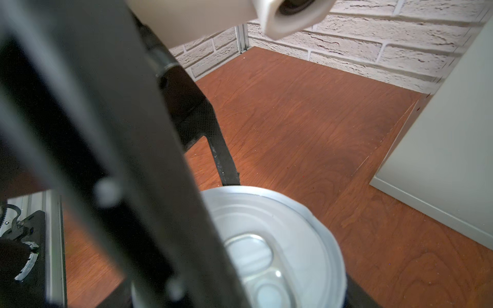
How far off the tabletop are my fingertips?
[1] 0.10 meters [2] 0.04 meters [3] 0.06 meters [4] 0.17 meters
4
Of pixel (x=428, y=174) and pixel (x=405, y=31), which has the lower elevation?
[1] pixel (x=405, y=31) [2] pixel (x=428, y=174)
2
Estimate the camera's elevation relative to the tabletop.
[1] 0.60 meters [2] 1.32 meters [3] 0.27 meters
3
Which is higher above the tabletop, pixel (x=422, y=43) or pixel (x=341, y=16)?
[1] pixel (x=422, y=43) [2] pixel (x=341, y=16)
2
